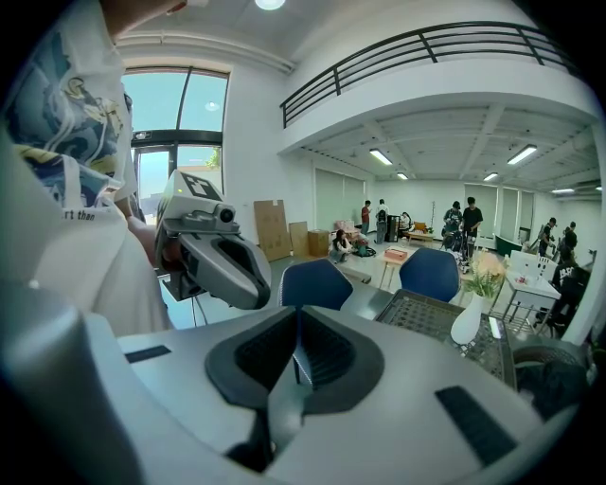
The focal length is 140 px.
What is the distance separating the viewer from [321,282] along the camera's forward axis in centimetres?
77.4

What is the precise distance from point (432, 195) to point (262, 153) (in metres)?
6.297

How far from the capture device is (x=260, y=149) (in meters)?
2.821

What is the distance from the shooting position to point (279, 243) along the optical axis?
319.3 cm

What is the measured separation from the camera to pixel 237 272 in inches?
4.59

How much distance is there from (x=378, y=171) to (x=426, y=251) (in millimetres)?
5944

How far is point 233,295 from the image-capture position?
0.351ft

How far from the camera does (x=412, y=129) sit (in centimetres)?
191.1

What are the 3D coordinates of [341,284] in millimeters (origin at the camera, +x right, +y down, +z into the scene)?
(227, 270, 798)

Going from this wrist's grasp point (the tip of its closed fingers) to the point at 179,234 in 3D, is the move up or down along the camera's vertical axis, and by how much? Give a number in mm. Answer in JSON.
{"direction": "up", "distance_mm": 57}

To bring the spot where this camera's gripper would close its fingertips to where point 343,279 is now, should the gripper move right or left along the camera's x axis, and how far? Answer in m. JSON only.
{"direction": "right", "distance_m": 0.246}

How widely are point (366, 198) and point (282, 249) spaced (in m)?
4.631

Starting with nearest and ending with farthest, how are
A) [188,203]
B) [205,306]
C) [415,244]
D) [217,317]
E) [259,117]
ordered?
[188,203]
[217,317]
[205,306]
[259,117]
[415,244]

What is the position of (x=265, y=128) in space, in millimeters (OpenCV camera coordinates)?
(-843, -2522, 2749)

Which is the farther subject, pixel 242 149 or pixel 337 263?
pixel 337 263

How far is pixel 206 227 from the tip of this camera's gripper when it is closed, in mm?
132

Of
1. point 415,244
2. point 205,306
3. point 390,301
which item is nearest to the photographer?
point 390,301

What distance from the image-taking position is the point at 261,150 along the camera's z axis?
283.9 centimetres

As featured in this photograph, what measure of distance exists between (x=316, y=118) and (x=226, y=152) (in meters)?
1.842

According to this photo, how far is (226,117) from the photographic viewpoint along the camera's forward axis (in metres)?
2.218

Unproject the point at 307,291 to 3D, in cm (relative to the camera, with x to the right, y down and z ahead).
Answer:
(2.5, 27.9, 72.8)

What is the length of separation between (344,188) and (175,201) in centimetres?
538.8

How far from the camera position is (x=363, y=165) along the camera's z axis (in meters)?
4.759

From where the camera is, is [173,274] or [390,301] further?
[390,301]

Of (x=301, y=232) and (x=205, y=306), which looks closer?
(x=205, y=306)

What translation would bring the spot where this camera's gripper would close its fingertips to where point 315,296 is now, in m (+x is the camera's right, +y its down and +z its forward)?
(0.080, 0.261, 0.639)

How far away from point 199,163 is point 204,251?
3426mm
